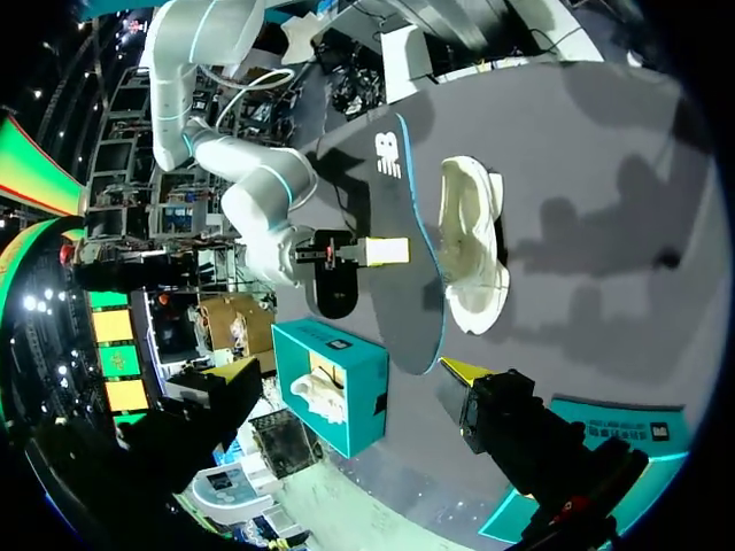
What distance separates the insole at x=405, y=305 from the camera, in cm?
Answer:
About 22 centimeters
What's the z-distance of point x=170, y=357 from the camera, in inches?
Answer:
About 177 inches
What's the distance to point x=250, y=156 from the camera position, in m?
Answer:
About 0.41 meters
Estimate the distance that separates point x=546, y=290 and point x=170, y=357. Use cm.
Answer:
About 686 centimeters
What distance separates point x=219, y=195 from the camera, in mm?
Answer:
About 1991 millimeters
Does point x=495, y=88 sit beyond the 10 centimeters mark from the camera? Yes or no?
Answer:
Yes
